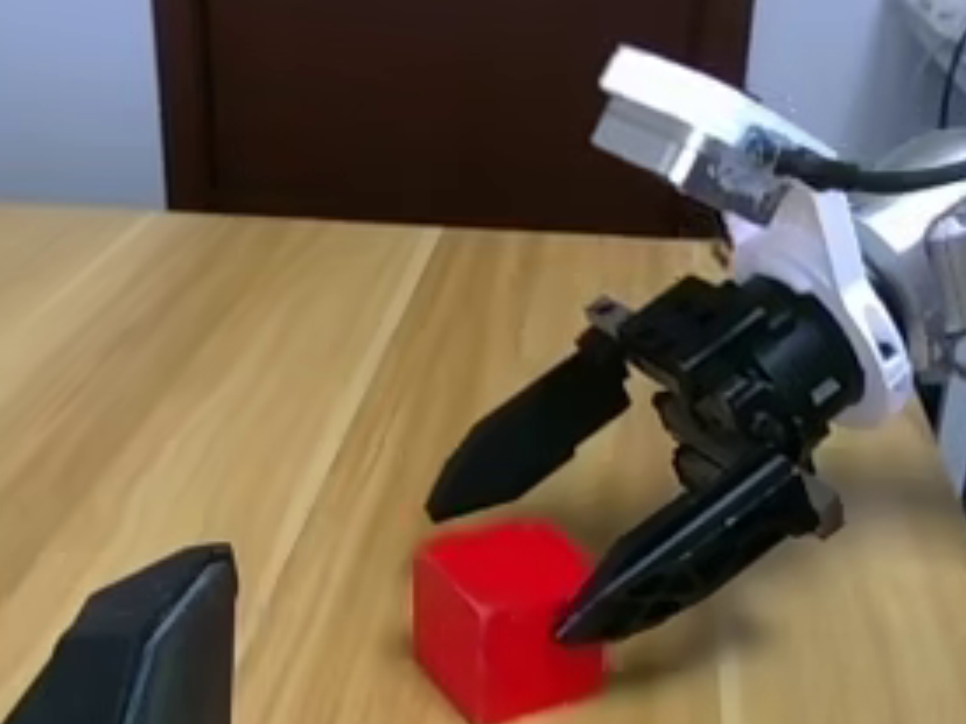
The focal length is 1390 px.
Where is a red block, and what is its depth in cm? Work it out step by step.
Pixel: (491, 592)
Endpoints: (486, 529), (521, 715)
Span in pixels = √((521 − 486)² + (715 − 529)²) = 189 px
True span ≈ 5.3 cm
Distance from the camera = focal length × true span ÷ span in pixels = 1390 × 5.3 ÷ 189 = 39.0 cm
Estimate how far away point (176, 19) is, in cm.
187.3
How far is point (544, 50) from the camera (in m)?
1.860
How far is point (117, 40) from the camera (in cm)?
190.5
